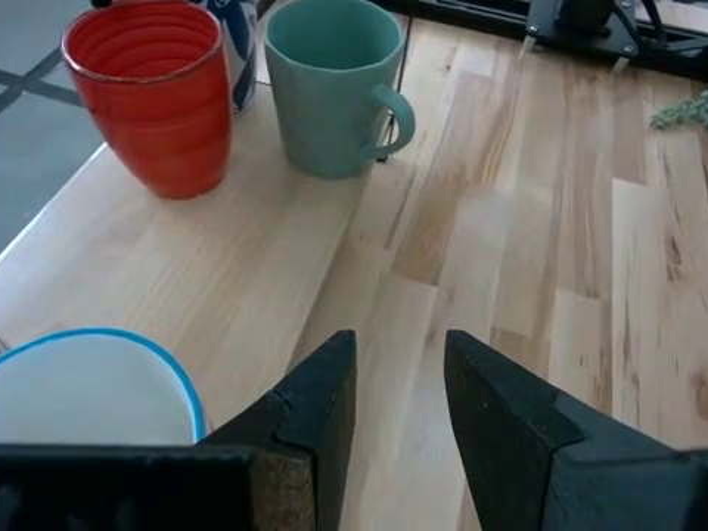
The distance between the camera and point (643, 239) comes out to 399mm.
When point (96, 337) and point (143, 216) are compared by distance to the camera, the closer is point (96, 337).
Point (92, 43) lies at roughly 281mm from the camera.
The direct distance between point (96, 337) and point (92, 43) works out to 204mm.
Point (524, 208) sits 413mm from the camera.
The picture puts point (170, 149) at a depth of 287mm.
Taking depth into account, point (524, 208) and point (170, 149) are 288mm apart.
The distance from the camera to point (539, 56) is 551mm.
